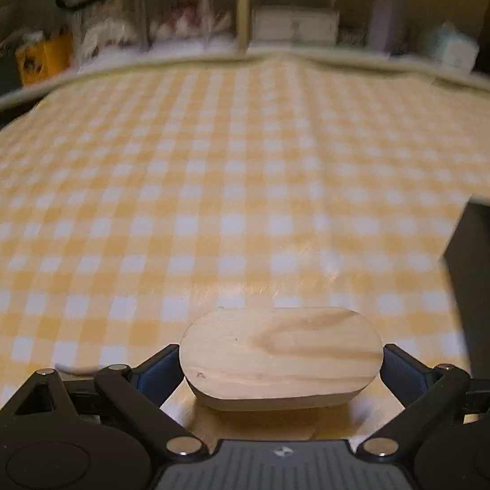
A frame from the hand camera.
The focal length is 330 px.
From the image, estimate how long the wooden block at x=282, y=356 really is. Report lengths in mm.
Roughly 80 millimetres

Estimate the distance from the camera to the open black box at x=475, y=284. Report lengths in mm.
Roughly 203 millimetres

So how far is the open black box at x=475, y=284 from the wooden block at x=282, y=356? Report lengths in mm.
Roughly 156 millimetres

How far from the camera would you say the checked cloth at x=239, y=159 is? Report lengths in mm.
Roughly 316 millimetres

